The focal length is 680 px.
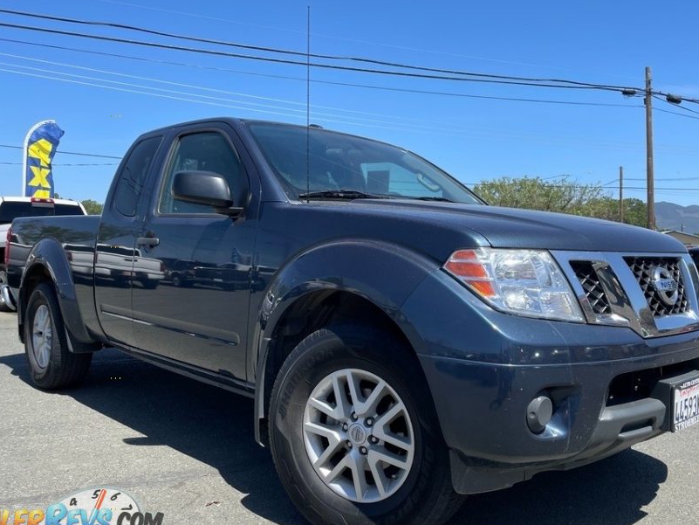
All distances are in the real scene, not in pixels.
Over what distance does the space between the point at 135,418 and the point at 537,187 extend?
175ft

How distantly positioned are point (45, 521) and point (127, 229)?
1856 mm

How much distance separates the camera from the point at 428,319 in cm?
248

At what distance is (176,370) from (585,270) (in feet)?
7.88

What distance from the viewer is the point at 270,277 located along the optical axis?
319 cm

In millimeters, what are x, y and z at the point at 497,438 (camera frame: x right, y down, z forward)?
(510, 606, 2350)

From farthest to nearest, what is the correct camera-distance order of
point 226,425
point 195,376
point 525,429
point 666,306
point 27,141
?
1. point 27,141
2. point 226,425
3. point 195,376
4. point 666,306
5. point 525,429

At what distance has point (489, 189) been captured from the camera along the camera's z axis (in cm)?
4952

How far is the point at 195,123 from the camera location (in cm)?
411

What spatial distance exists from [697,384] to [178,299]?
8.52 ft

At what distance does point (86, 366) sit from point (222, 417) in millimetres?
1381

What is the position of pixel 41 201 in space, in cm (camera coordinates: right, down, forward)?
(-522, -104, 1161)

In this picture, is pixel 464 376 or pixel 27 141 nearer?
pixel 464 376

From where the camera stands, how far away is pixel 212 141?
13.0 ft

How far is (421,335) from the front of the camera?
249cm

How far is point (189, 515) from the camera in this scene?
10.1ft

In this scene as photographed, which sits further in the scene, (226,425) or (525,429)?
(226,425)

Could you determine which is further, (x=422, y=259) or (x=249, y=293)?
(x=249, y=293)

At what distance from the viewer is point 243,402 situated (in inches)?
207

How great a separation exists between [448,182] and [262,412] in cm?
215

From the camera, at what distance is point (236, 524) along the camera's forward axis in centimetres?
299

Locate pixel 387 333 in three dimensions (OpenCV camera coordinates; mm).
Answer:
(154, 282, 2731)

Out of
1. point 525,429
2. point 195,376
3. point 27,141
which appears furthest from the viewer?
point 27,141
